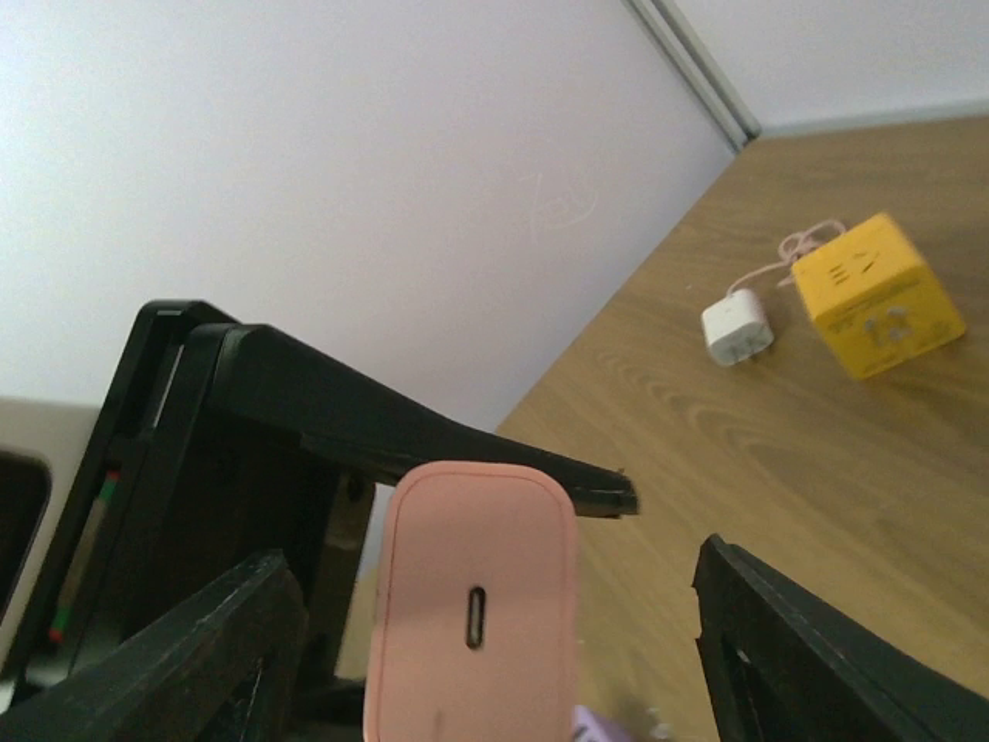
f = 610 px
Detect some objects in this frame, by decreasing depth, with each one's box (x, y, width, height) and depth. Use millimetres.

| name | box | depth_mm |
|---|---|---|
| white power adapter | [702, 289, 72, 77] | 429 |
| yellow cube box | [793, 213, 173, 166] | 322 |
| pink rounded box | [365, 462, 211, 280] | 81 |

